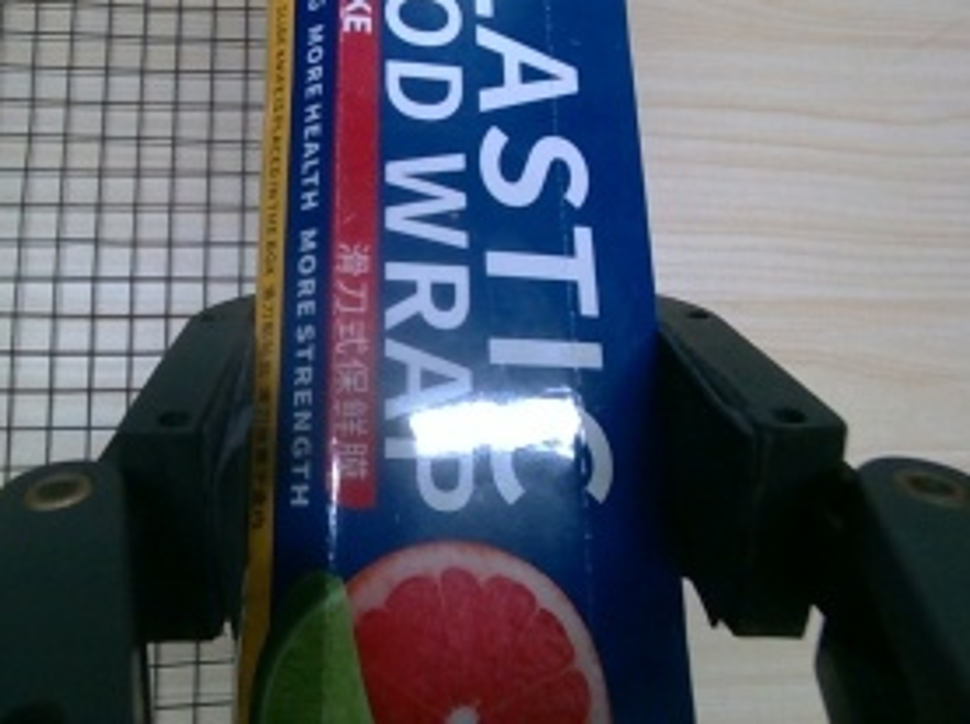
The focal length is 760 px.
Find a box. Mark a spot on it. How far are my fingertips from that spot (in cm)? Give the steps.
Where the fingertips would meet: pixel (439, 355), depth ≈ 11.4 cm
Box: pixel (463, 585), depth ≈ 7.9 cm
Forward = object depth - fingertip depth = 7.9 - 11.4 = -3.5 cm
Right of the fingertips ≈ 0.0 cm
Down from the fingertips ≈ 2.2 cm
Straight-line distance = √(forward² + right² + down²) = √((-3.5)² + 0.0² + 2.2²) = 4.1 cm
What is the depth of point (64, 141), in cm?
27.3
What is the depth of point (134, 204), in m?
0.272
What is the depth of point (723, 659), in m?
0.273
